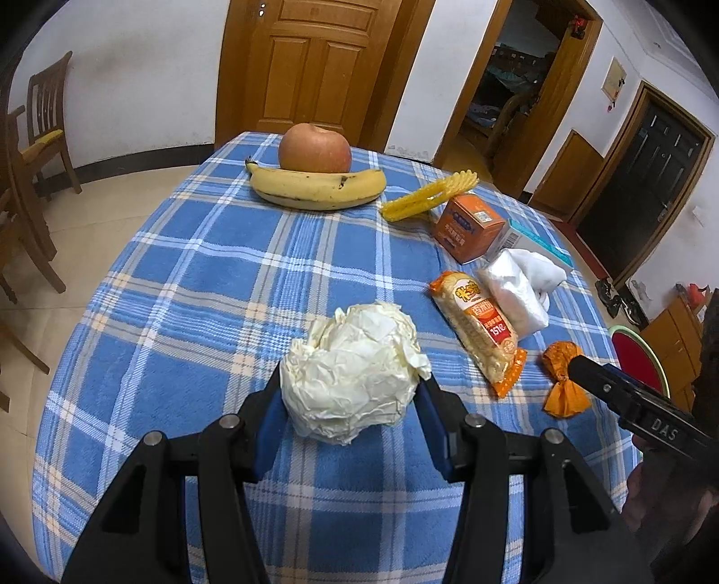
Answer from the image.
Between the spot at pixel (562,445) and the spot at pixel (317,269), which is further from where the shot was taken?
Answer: the spot at pixel (317,269)
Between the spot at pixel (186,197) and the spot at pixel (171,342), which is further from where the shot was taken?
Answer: the spot at pixel (186,197)
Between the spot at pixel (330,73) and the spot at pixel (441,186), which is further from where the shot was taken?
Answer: the spot at pixel (330,73)
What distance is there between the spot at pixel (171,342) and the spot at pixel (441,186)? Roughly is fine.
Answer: approximately 22 centimetres
